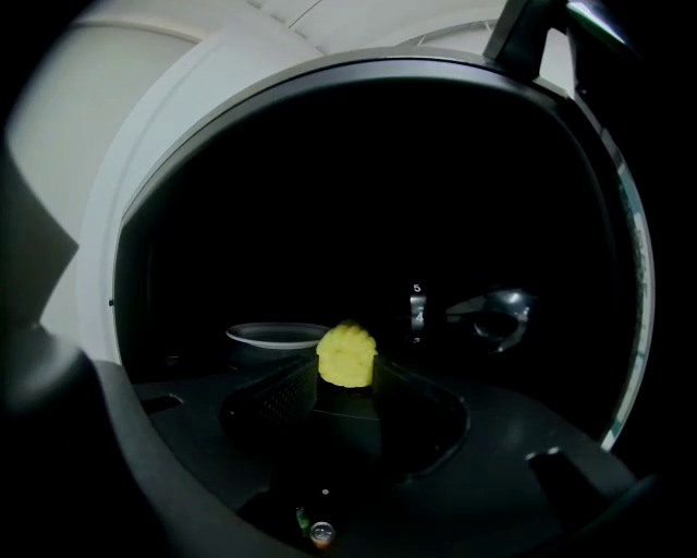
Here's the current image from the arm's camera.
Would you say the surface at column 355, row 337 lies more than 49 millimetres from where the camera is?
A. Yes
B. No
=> A.
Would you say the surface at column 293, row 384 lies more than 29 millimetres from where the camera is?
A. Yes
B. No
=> A.
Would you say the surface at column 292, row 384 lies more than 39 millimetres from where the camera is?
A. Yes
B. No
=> A.
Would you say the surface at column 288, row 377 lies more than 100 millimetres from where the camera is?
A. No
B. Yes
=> A.
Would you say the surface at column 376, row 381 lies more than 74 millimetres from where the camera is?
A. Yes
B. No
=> A.
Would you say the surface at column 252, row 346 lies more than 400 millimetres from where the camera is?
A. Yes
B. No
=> B.
